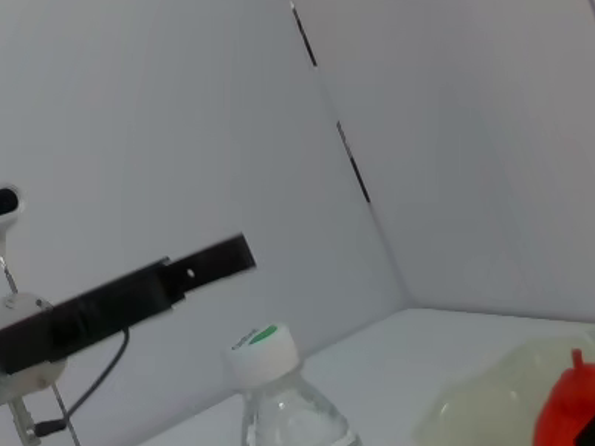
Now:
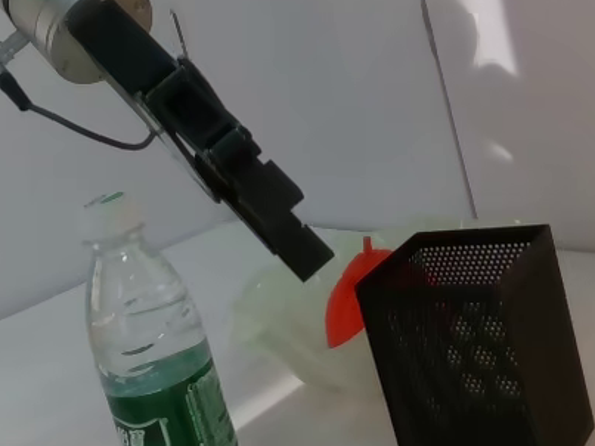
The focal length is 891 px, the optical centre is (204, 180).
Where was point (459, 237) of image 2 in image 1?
out of view
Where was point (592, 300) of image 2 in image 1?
out of view
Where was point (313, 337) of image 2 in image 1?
out of view
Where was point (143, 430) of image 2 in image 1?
out of view
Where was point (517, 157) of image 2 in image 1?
out of view
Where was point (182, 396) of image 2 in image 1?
out of view
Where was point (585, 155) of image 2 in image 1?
out of view
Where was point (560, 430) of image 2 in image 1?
out of view
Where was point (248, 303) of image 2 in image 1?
[435, 429]
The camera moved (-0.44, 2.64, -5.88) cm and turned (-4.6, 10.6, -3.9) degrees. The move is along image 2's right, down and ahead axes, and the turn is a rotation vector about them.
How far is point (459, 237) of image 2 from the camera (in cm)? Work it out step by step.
In image 1: out of view, so can't triangulate
Estimated depth ≈ 46.5 cm
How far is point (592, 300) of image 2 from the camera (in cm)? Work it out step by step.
In image 1: out of view, so can't triangulate
Estimated depth ≈ 60.6 cm
